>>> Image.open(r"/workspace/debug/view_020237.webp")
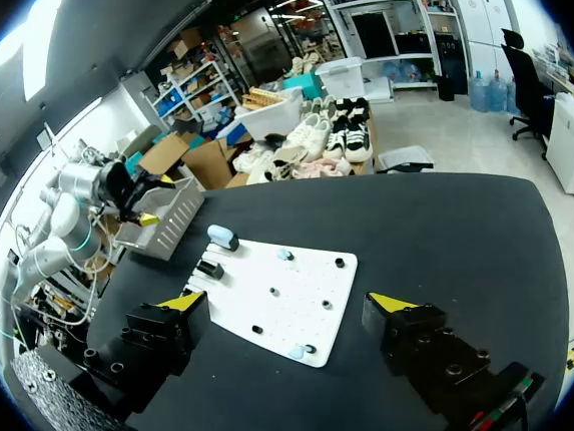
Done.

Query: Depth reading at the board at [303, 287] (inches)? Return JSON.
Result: {"value_in": 11.0}
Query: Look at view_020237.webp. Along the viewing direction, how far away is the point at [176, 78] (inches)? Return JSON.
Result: {"value_in": 120.8}
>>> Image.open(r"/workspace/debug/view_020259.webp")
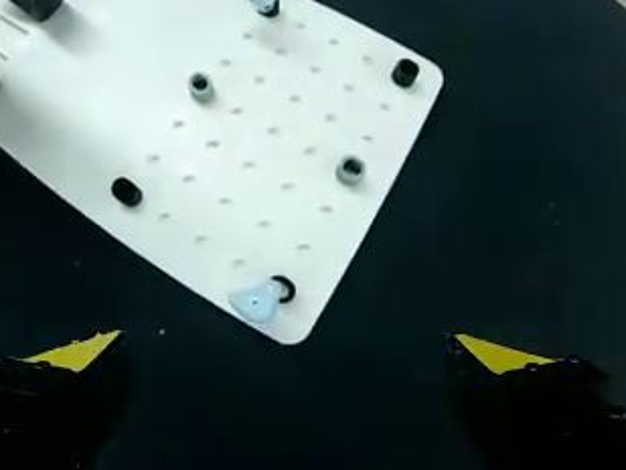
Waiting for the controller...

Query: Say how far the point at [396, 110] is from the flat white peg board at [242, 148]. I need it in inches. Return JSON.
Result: {"value_in": 3.1}
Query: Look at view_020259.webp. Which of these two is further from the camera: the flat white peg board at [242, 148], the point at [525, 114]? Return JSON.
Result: {"value": "point at [525, 114]"}
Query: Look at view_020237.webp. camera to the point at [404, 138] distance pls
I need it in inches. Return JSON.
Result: {"value_in": 65.0}
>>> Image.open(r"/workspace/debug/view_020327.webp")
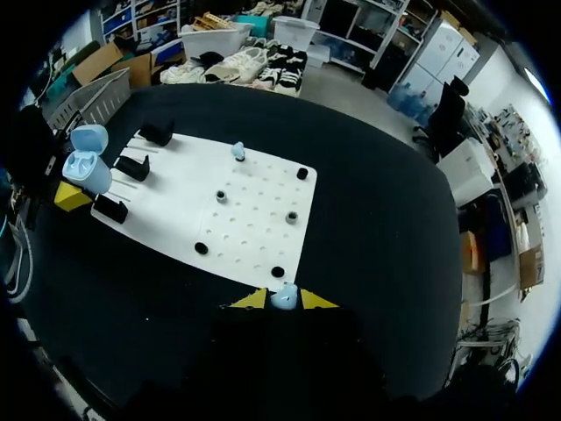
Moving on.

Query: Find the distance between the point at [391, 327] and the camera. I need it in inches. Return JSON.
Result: {"value_in": 7.5}
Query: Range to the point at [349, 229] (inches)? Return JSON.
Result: {"value_in": 8.8}
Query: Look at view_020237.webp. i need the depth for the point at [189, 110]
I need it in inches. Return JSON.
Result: {"value_in": 144.6}
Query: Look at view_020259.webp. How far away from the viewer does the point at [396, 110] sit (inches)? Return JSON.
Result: {"value_in": 7.9}
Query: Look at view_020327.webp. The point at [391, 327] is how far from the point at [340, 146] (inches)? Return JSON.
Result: {"value_in": 11.3}
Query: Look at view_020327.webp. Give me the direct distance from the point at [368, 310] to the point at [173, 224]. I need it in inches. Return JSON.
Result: {"value_in": 9.9}
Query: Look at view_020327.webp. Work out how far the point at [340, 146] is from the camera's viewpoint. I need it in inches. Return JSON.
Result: {"value_in": 10.9}
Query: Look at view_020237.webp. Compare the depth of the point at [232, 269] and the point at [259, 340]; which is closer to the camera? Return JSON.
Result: {"value": "point at [259, 340]"}
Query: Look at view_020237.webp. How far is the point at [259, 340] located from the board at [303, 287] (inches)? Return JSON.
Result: {"value_in": 3.8}
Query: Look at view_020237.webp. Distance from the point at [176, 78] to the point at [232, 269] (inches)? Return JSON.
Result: {"value_in": 172.5}
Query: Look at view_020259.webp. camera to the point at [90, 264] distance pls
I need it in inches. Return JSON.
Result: {"value_in": 7.2}
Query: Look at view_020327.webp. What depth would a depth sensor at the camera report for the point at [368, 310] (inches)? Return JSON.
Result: {"value_in": 7.6}
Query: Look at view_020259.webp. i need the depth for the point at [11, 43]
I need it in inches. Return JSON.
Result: {"value_in": 7.4}
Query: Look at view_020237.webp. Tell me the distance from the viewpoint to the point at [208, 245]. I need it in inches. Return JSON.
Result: {"value_in": 16.7}
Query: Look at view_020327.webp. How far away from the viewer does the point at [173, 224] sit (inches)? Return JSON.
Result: {"value_in": 7.0}
